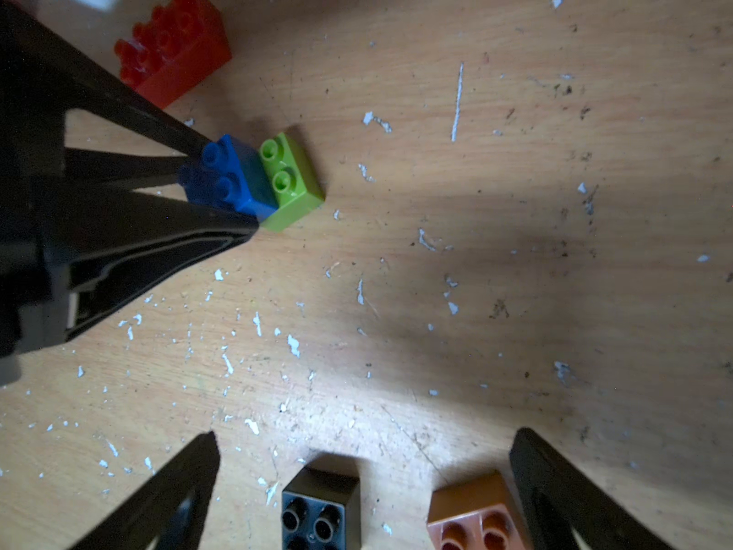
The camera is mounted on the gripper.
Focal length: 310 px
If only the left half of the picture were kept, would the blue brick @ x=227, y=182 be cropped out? no
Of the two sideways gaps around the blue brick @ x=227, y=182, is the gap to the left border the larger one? no
